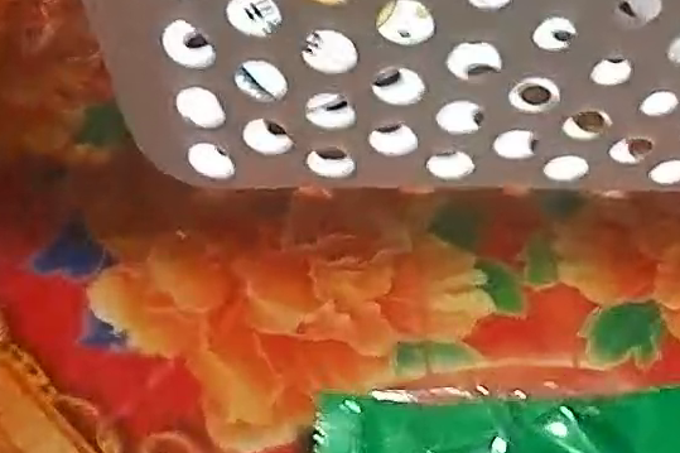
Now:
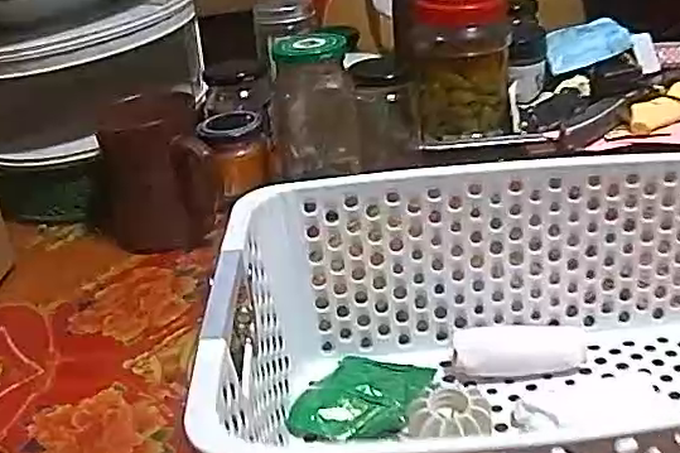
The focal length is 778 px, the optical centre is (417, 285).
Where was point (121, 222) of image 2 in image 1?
out of view
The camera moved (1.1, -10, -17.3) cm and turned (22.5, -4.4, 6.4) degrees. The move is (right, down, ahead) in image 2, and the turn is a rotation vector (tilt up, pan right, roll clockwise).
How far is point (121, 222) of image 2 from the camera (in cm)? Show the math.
In image 1: out of view, so can't triangulate
Estimated depth ≈ 61.2 cm
